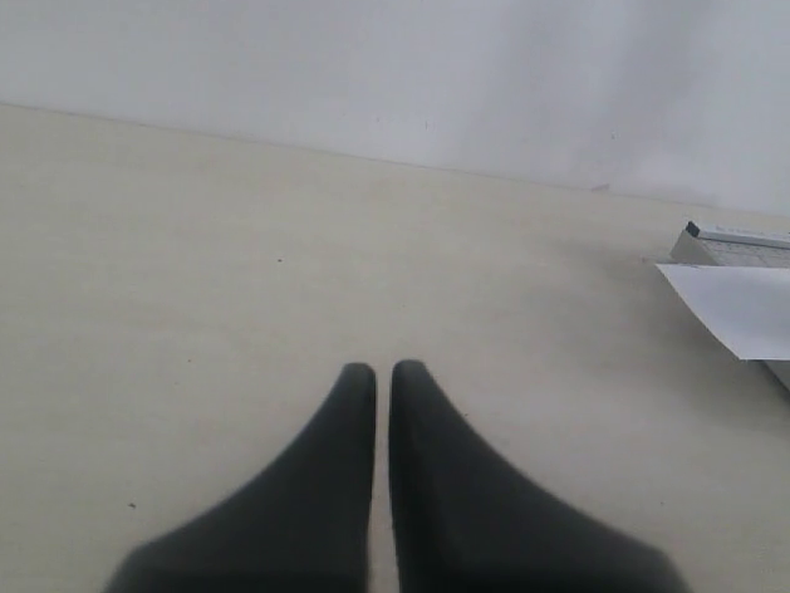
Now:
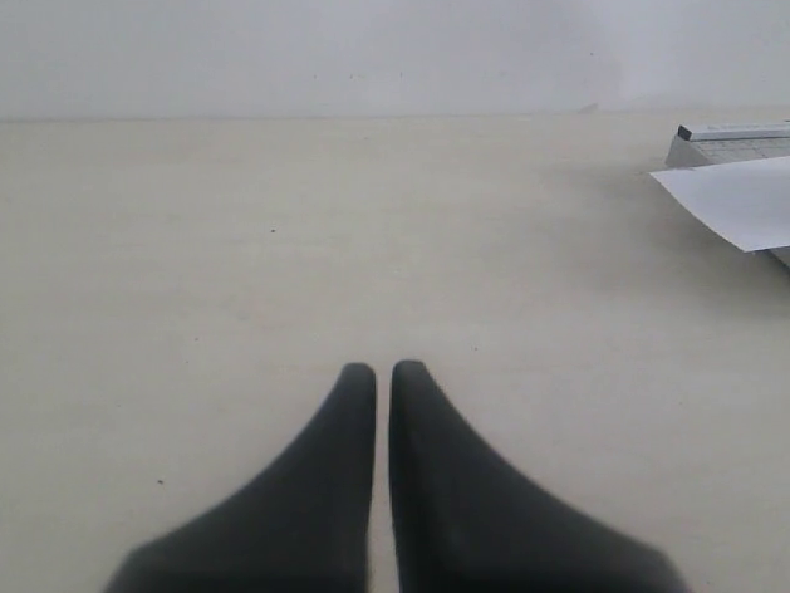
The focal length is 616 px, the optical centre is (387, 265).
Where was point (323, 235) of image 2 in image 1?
[326, 272]
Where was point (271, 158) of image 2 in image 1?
[286, 187]
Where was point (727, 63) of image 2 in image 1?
[741, 167]
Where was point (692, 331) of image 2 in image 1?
[679, 430]
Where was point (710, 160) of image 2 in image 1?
[715, 260]
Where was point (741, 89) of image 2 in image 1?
[751, 194]
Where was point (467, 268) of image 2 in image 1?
[464, 329]
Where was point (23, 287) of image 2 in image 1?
[17, 277]
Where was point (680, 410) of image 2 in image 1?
[659, 511]
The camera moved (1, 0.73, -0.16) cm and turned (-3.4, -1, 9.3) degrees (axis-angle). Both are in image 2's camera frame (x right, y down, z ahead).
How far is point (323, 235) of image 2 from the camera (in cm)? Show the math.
Match in image 1: (326, 272)
Lens distortion: small
With the camera's turn undone = (326, 272) rotated by (3.4, 1, -9.3) degrees = (336, 244)
Parallax in x = 336 − 323 = 13 px
Pixels from centre = 336 − 387 = -51 px
Depth = (focal length × move right − pixels from centre × move ahead) / parallax = (616 × 1 − (-51) × (-0.16)) / 13 = (616 − 8.16) / 13 = 607.84 / 13 = 46.8 cm
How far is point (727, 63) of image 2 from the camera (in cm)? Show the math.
Match in image 1: (741, 167)
Lens distortion: small
With the camera's turn undone = (741, 167) rotated by (3.4, 1, -9.3) degrees = (736, 70)
Parallax in x = 736 − 727 = 9 px, too small to triangulate
Estimated depth ≈ 69.2 cm
